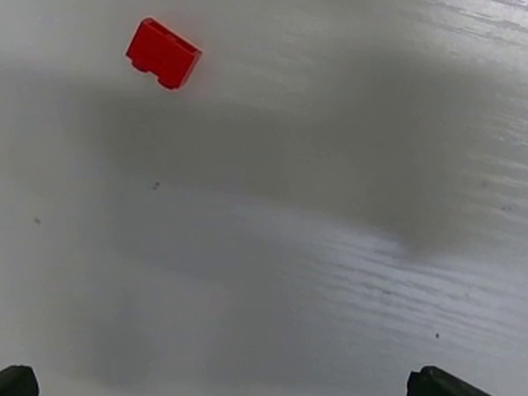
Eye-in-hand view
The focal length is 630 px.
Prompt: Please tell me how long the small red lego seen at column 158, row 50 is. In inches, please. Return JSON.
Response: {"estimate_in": 0.7}

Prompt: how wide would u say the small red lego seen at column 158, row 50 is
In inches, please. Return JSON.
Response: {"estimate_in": 0.4}

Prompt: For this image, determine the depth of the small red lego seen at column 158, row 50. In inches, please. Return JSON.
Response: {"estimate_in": 6.2}

